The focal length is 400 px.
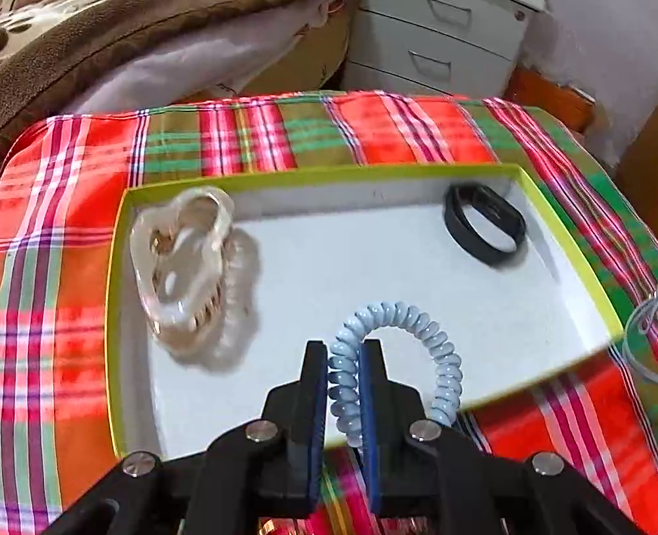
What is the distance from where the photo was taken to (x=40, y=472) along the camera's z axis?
13.7 cm

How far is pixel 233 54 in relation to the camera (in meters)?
0.499

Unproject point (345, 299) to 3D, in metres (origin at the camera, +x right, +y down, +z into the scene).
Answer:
(0.009, 0.018, 0.222)

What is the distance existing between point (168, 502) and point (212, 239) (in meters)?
0.142

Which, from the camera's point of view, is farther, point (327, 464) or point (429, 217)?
point (429, 217)

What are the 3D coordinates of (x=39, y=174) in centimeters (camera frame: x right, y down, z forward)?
(-22.2, -6.7, 24.2)

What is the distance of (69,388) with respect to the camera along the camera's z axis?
0.166m

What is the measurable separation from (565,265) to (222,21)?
517 millimetres

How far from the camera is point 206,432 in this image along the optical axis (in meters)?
0.169

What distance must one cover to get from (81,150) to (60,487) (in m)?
0.233

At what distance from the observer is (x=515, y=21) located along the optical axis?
2.200 feet

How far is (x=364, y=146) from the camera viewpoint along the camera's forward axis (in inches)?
11.54

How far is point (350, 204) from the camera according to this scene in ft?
0.853

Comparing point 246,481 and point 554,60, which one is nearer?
point 246,481

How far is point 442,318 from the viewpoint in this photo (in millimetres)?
225

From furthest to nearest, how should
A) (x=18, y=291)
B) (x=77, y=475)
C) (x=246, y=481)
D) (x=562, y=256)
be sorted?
1. (x=562, y=256)
2. (x=18, y=291)
3. (x=77, y=475)
4. (x=246, y=481)

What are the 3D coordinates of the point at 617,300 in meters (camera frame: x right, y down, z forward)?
(0.226, 0.029, 0.256)

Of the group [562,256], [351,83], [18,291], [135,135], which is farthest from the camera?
[351,83]

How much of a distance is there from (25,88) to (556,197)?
55.7 cm

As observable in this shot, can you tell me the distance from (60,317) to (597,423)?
1.064 ft

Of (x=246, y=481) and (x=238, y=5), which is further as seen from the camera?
(x=238, y=5)

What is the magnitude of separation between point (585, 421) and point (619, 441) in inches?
1.37

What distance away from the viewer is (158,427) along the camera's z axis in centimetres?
16.6
